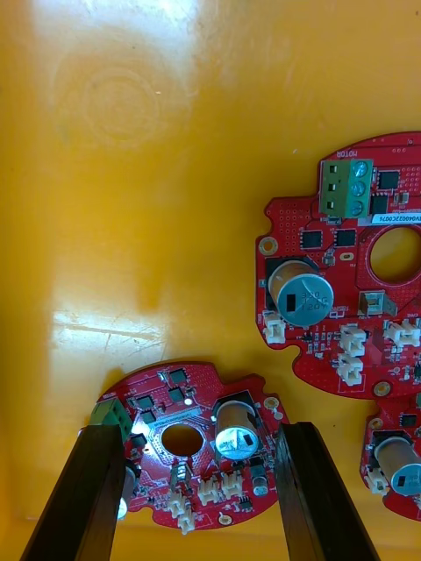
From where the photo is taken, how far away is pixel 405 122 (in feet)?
0.33

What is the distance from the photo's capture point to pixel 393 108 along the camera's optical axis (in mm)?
97

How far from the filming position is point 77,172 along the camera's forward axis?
106mm

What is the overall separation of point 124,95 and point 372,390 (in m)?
0.13

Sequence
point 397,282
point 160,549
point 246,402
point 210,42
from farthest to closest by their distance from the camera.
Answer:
point 160,549, point 246,402, point 397,282, point 210,42

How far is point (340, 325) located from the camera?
11.6cm

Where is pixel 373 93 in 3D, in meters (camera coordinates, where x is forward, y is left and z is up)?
(0.096, -0.048, 0.050)

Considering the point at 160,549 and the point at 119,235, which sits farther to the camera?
the point at 160,549

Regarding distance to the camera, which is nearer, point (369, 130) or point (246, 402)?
point (369, 130)

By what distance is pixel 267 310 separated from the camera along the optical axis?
0.11m

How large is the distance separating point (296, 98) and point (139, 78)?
0.04 meters

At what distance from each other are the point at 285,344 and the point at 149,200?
0.07 meters

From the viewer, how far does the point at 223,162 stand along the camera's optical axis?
0.342ft

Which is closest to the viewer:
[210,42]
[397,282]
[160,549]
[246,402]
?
[210,42]

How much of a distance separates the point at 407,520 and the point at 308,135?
21.0cm

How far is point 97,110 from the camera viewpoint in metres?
0.10

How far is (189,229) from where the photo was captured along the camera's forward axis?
113 mm

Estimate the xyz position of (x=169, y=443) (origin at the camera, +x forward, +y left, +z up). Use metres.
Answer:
(0.152, 0.014, -0.076)

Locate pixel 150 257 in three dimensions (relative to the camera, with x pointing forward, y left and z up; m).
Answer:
(0.118, 0.018, 0.005)

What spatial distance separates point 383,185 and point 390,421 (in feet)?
0.33

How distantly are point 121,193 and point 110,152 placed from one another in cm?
1.3

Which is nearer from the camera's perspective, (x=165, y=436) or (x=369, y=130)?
(x=369, y=130)

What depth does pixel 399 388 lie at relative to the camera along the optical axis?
0.12 meters
